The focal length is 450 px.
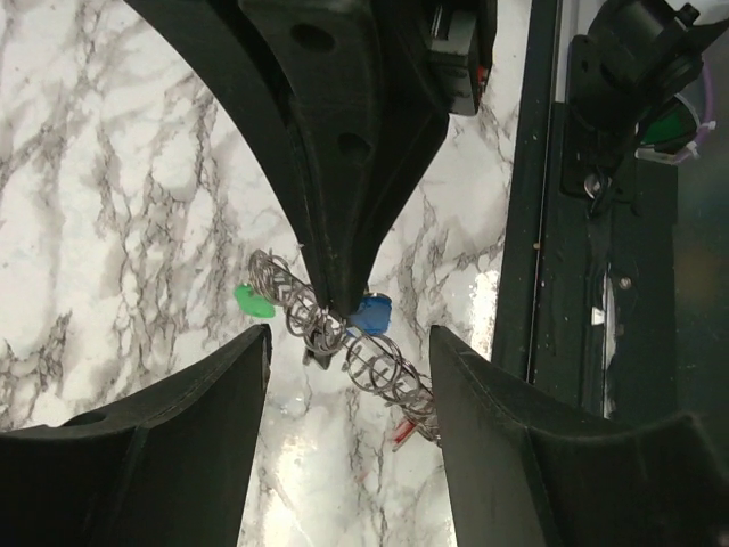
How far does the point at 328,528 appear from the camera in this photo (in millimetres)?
347

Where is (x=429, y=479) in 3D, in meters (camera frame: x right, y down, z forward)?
(0.051, 0.162, 0.360)

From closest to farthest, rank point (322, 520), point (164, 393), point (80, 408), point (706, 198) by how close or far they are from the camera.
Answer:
point (164, 393) → point (322, 520) → point (80, 408) → point (706, 198)

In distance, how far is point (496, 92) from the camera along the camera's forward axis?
475 millimetres

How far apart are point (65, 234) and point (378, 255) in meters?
0.298

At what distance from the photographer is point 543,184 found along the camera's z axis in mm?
447

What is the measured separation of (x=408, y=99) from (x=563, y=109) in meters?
0.416

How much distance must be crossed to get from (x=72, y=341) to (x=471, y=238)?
0.372 meters

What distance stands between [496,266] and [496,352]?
0.080 m

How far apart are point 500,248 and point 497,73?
20.6 centimetres

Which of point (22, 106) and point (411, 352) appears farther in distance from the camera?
point (22, 106)

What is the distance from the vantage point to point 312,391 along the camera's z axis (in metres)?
0.379

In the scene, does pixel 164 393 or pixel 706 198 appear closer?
pixel 164 393

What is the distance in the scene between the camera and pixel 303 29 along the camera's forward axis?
0.076 meters

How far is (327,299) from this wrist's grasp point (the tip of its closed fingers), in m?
0.018

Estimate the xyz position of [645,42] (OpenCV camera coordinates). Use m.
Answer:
(0.213, -0.181, 0.338)

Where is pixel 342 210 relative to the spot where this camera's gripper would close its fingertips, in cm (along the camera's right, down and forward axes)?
(-0.1, -3.8, -2.4)

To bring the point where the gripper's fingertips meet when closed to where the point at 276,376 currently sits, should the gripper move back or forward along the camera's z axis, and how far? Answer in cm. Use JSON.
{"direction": "forward", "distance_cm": 23.3}

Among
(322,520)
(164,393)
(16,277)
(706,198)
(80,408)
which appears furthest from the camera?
(706,198)

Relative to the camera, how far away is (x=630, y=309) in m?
0.403

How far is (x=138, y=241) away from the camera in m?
0.418

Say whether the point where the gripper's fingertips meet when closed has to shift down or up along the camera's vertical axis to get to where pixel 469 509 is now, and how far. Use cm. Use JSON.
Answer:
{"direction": "down", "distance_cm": 3.0}

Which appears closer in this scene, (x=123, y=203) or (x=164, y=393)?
(x=164, y=393)

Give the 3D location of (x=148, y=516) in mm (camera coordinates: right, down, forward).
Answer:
(-34, 37, 68)

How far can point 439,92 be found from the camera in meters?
0.129

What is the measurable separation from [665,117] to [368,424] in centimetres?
43.8

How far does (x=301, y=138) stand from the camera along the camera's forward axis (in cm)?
11.2
